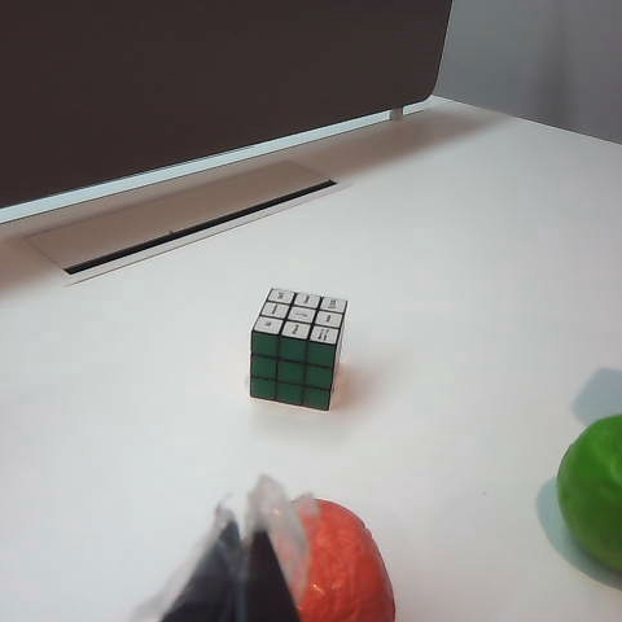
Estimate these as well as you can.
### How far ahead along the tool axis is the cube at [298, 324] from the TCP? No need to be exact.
27 cm

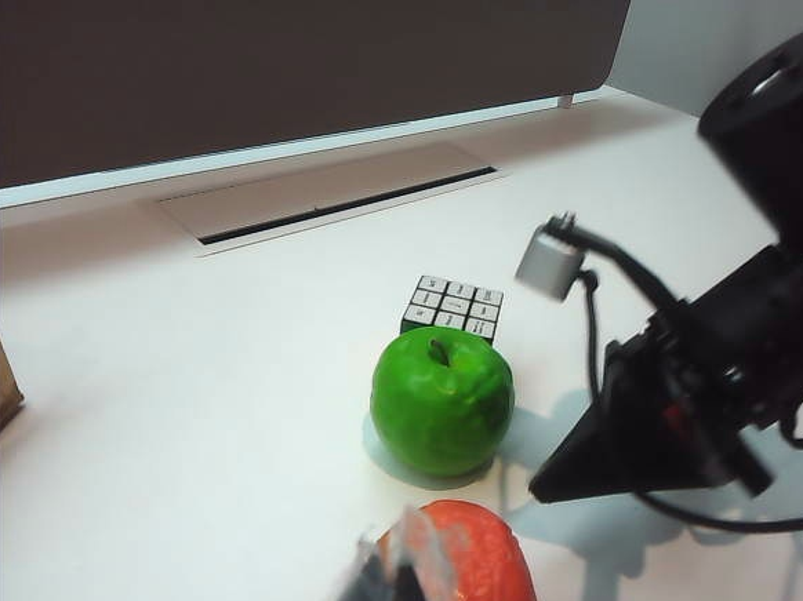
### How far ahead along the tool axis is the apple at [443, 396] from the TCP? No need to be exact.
20 cm

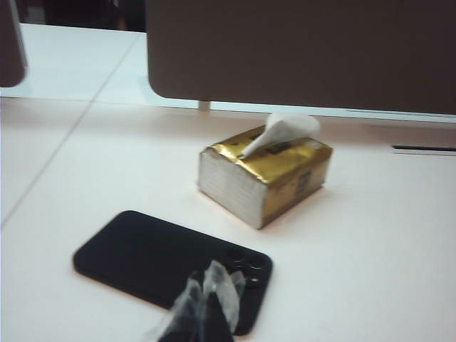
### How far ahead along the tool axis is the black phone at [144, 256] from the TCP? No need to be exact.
14 cm

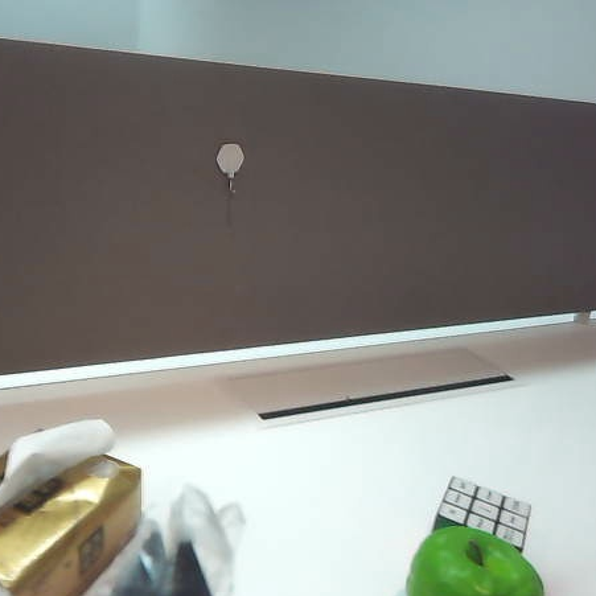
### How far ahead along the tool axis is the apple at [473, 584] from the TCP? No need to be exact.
17 cm

